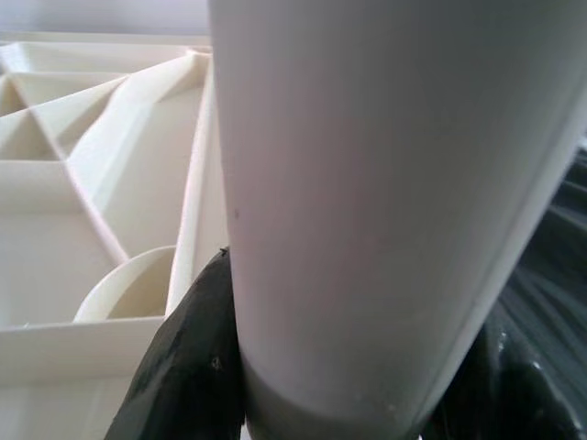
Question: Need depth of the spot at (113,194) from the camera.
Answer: roughly 9 inches

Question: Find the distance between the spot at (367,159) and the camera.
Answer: roughly 2 inches

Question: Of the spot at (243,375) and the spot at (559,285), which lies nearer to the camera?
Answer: the spot at (243,375)

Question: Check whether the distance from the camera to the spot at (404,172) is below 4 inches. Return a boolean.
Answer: true

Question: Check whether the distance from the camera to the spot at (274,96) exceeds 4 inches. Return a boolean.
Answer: false

